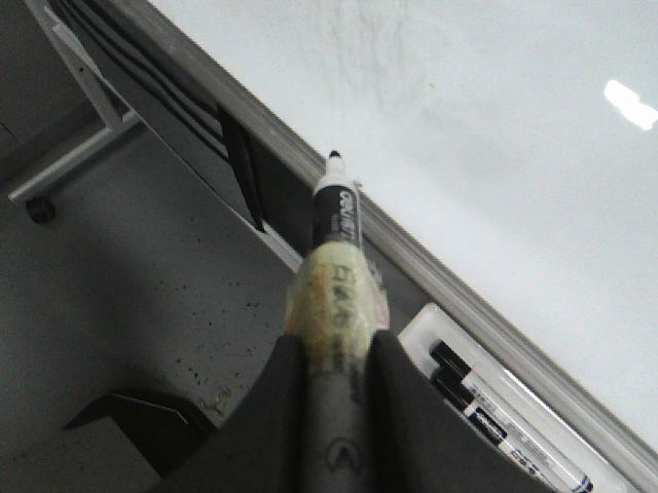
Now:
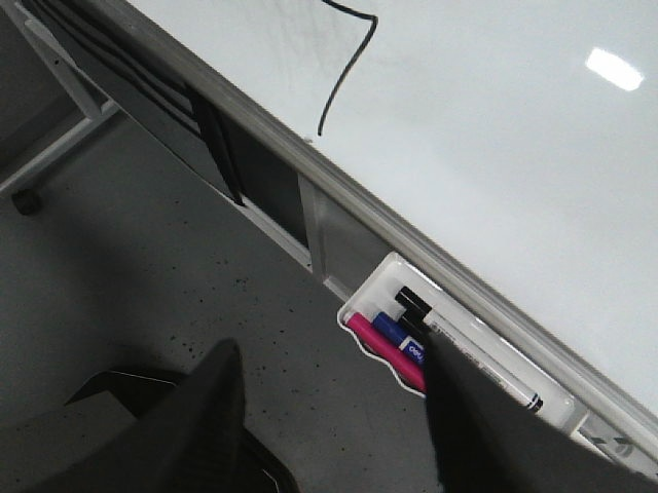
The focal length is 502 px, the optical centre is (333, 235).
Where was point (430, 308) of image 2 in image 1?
[469, 369]
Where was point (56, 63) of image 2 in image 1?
[80, 70]
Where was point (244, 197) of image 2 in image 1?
[265, 223]
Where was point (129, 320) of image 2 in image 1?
[134, 338]
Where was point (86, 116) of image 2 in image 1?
[106, 125]
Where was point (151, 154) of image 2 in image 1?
[169, 168]
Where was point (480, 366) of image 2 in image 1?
[524, 439]
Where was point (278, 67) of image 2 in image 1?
[329, 102]
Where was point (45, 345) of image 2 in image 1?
[46, 358]
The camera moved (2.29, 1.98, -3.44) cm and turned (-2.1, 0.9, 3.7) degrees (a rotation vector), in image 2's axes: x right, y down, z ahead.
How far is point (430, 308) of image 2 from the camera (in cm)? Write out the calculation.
Match in image 1: (469, 369)
Lens distortion: small
Without the rotation = (469, 369) rotated by (2.1, -0.9, -3.7) degrees = (467, 340)
Disparity in x = 467 − 430 = 37 px
Pixels from centre = 467 − 333 = 134 px
Depth = (focal length × move right − pixels from centre × move ahead) ÷ disparity = (502 × 2.29 − 134 × (-3.44)) ÷ 37 = (1149.58 − (-460.96)) ÷ 37 = 1610.54 ÷ 37 = 43.5 cm
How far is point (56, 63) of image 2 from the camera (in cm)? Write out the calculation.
Match in image 1: (80, 70)
Lens distortion: small
Without the rotation = (80, 70) rotated by (2.1, -0.9, -3.7) degrees = (56, 65)
Disparity in y = 65 − 63 = 2 px, too small to triangulate
Estimated depth ≈ 109.0 cm
